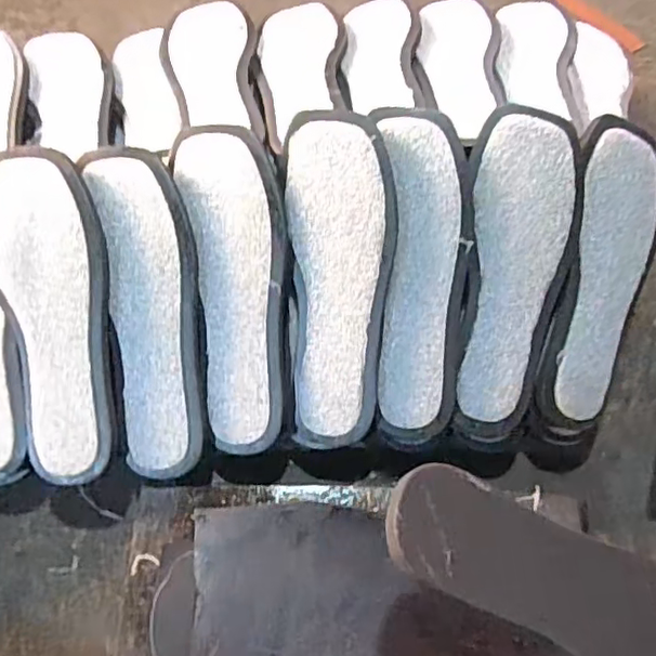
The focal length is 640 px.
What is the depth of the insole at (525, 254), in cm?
49.6
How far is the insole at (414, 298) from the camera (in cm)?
48.7
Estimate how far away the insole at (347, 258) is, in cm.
48.3
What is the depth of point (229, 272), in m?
0.475
